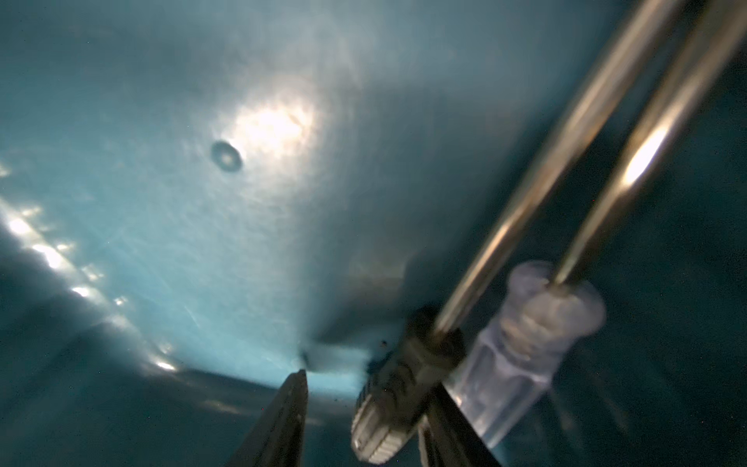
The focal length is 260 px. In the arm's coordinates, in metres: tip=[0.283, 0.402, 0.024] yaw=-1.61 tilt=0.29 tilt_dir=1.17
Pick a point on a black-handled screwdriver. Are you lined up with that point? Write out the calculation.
Black-handled screwdriver: pixel (393, 398)
Spot straight below the gripper: (365, 386)
Error right in the image: about 0.012 m
Error up in the image: about 0.009 m, ignoring height (the point only appears below the landing spot because of the viewpoint)
Image right, in the arm's axes = (cos(yaw), sin(yaw)) = (cos(-1.61), sin(-1.61)) = (-0.039, -0.999)
Image up, in the arm's axes = (-sin(yaw), cos(yaw)) = (0.999, -0.039)
Move = error right * image right + error up * image up = 0.012 * (-0.039, -0.999) + 0.009 * (0.999, -0.039) = (0.009, -0.012) m
New position = tip + move = (0.283, 0.402) + (0.009, -0.012) = (0.292, 0.390) m
Distance to move = sqrt(0.009^2 + (-0.012)^2) = 0.015 m
Lined up (within 0.02 m)? 0.015 < 0.02, so yes
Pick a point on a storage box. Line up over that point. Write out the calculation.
Storage box: pixel (193, 209)
Spot straight below the gripper: (365, 386)
Error right in the image: about -0.041 m
Error up in the image: about 0.062 m
Image right, in the arm's axes = (cos(yaw), sin(yaw)) = (cos(-1.61), sin(-1.61)) = (-0.039, -0.999)
Image up, in the arm's axes = (-sin(yaw), cos(yaw)) = (0.999, -0.039)
Move = error right * image right + error up * image up = -0.041 * (-0.039, -0.999) + 0.062 * (0.999, -0.039) = (0.064, 0.039) m
New position = tip + move = (0.283, 0.402) + (0.064, 0.039) = (0.347, 0.441) m
Distance to move = sqrt(0.064^2 + 0.039^2) = 0.075 m
Already lined up (within 0.02 m)? 0.075 >= 0.02, so no
